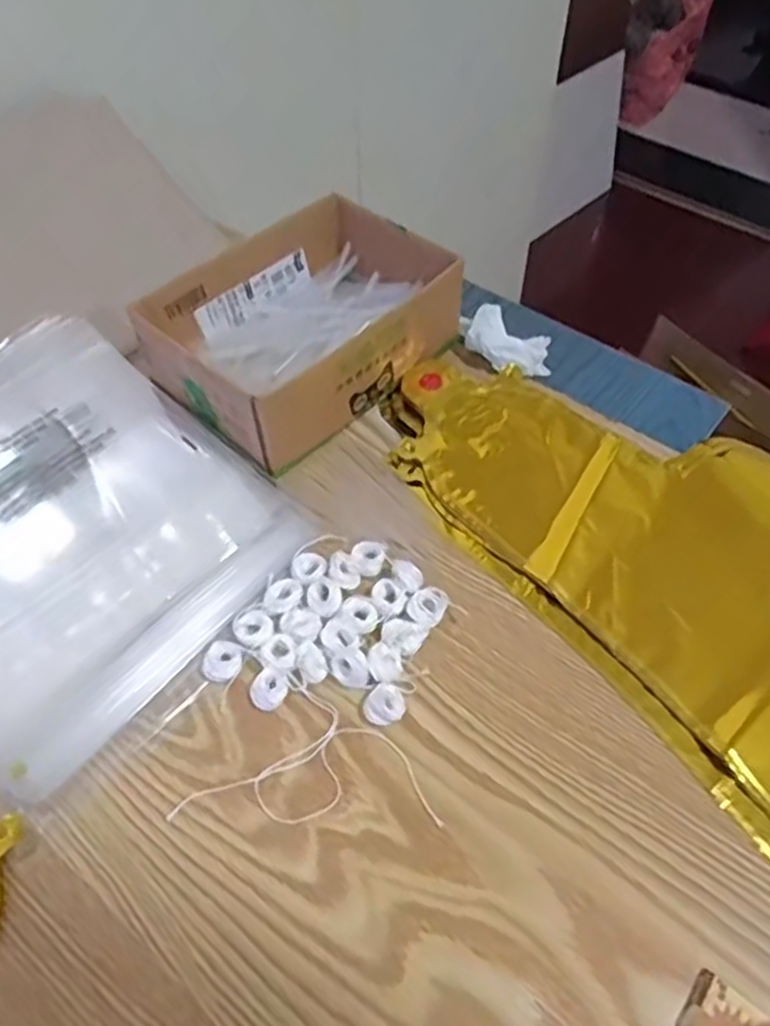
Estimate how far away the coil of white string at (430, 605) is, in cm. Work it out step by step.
Edge pixels: (437, 588), (417, 623)
Real size ≈ 2.2 cm
Apparent size = √((437 − 417)² + (623 − 588)²) = 40 px
Focal length ≈ 750 px
Depth = focal length × real size / apparent size = 750 × 2.2 / 40 = 41.3 cm
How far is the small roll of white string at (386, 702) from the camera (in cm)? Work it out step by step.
Edge pixels: (362, 706), (406, 706)
Real size ≈ 2.2 cm
Apparent size = 406 − 362 = 44 px
Depth = focal length × real size / apparent size = 750 × 2.2 / 44 = 37.5 cm
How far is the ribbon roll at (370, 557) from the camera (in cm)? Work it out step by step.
Edge pixels: (368, 541), (368, 578)
Real size ≈ 2.1 cm
Apparent size = 578 − 541 = 37 px
Depth = focal length × real size / apparent size = 750 × 2.1 / 37 = 42.6 cm
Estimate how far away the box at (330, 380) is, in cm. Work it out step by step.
Edge pixels: (182, 406), (418, 234)
Real size ≈ 19.7 cm
Apparent size = √((418 − 182)² + (406 − 234)²) = 292 px
Depth = focal length × real size / apparent size = 750 × 19.7 / 292 = 50.6 cm
